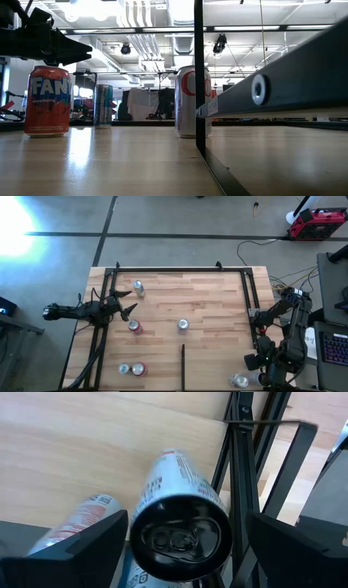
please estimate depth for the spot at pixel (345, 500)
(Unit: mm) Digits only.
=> 1314
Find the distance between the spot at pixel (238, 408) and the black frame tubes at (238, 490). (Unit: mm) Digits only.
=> 106
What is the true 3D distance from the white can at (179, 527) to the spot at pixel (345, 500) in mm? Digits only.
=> 1781
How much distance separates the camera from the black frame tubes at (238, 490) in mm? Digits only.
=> 181
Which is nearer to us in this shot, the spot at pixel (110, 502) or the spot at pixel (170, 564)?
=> spot at pixel (170, 564)
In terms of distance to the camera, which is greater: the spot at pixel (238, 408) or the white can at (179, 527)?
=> spot at pixel (238, 408)
